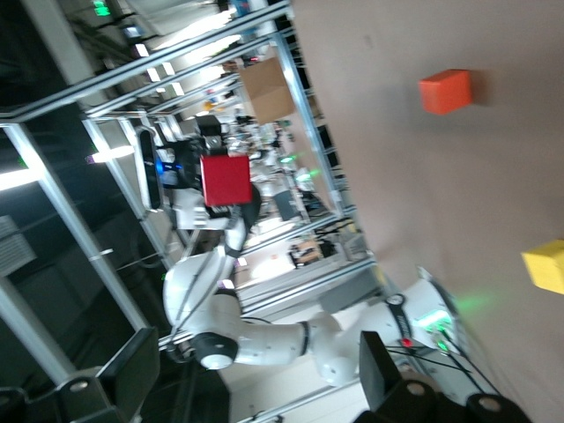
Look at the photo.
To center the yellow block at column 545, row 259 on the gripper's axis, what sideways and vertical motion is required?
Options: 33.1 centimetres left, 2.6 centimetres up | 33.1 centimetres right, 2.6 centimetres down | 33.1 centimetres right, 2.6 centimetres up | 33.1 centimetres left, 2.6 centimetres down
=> 33.1 centimetres right, 2.6 centimetres down
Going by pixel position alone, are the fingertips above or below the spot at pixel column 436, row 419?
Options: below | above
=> above
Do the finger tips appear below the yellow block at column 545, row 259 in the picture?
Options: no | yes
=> yes
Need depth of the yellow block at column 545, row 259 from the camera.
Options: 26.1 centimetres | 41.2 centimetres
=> 41.2 centimetres
